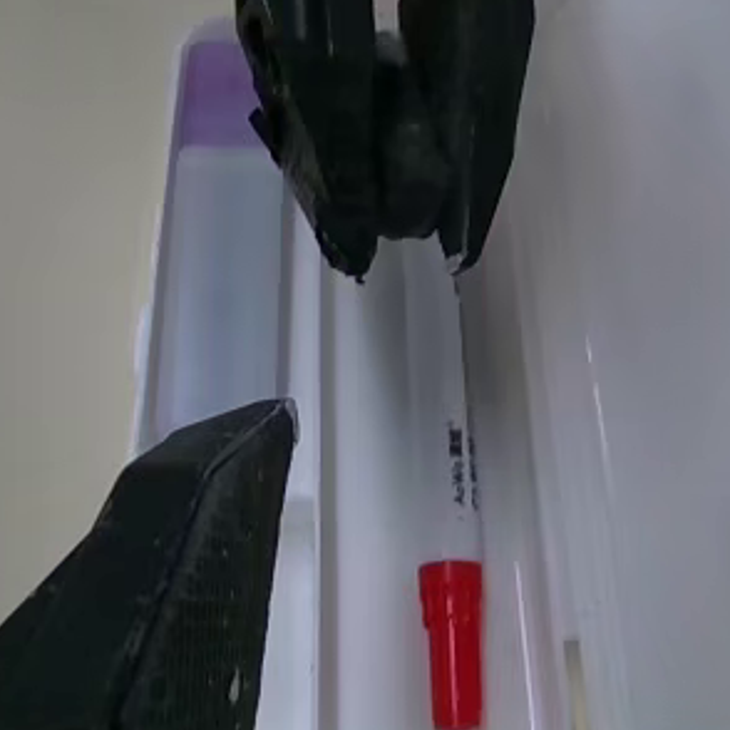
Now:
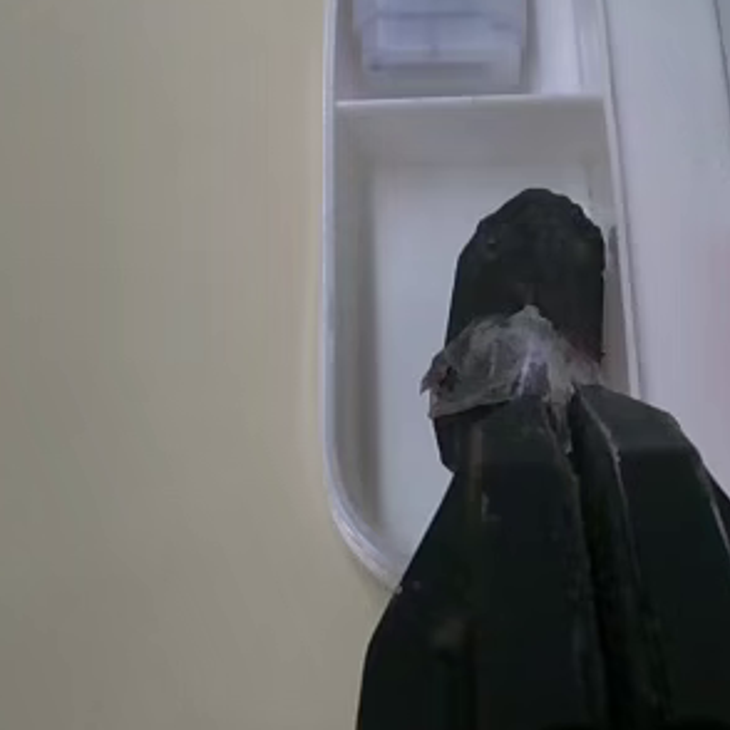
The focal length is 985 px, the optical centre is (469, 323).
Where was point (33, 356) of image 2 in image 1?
out of view
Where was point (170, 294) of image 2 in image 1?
hidden
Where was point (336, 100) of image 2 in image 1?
hidden
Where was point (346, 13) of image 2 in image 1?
[155, 426]
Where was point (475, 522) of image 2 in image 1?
on the gripper
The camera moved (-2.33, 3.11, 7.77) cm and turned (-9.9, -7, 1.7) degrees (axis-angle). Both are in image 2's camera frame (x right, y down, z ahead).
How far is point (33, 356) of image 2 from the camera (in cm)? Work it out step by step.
Same point in image 1: out of view, so can't triangulate
Depth by eye: about 13.7 cm
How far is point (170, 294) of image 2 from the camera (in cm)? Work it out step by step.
Same point in image 1: hidden, so can't triangulate
Depth by eye: about 14.0 cm
